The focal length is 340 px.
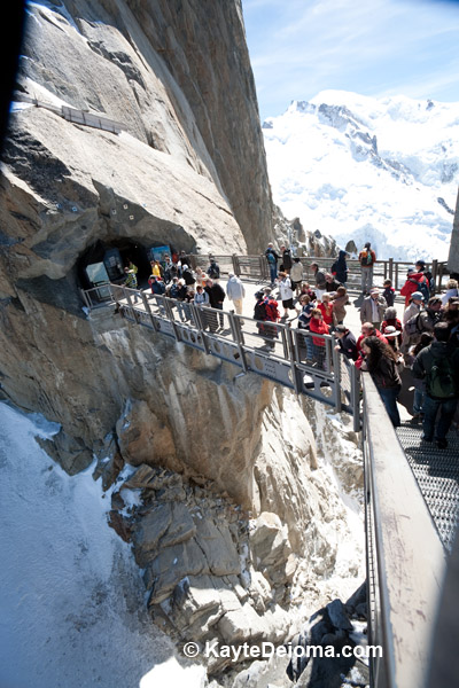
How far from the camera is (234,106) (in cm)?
3002

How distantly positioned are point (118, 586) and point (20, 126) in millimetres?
17111

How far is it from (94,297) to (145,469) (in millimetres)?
7290

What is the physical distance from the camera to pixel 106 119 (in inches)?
638

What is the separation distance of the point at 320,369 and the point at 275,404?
10.4 meters

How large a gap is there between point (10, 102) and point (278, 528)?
19667 millimetres

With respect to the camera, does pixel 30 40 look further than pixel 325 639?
Yes

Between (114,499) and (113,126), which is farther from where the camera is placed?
(113,126)

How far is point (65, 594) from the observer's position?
13070 mm

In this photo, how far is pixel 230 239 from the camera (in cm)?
1962

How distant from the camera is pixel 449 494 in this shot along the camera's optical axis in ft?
12.8

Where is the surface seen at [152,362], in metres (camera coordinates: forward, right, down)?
(12.78, -2.93, 0.72)

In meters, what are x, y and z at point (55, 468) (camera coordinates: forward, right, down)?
(16.70, -8.59, 6.15)

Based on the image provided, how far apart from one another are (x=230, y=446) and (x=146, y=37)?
28.4 metres

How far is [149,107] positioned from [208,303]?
16738 millimetres

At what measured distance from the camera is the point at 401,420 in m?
6.70

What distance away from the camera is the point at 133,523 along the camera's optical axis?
12.8 metres

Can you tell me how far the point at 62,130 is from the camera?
1342 centimetres

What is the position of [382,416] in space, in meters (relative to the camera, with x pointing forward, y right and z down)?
(4.20, 1.90, 0.91)

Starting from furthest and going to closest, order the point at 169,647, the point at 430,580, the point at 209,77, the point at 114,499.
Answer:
1. the point at 209,77
2. the point at 114,499
3. the point at 169,647
4. the point at 430,580

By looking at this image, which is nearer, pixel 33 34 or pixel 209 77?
pixel 33 34

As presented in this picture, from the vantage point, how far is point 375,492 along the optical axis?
8.80 feet

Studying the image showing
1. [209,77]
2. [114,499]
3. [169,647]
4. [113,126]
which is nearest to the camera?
[169,647]
